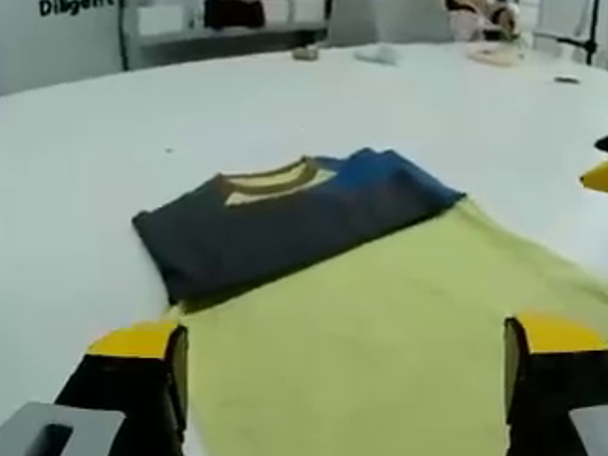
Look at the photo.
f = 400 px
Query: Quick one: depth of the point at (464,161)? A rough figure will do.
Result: Estimated at 21 inches.
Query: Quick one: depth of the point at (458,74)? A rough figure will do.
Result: Estimated at 40 inches.
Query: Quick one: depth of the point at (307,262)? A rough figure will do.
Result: Estimated at 14 inches.
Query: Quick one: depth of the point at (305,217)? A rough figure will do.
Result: Estimated at 16 inches.
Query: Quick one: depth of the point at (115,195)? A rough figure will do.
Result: Estimated at 18 inches.
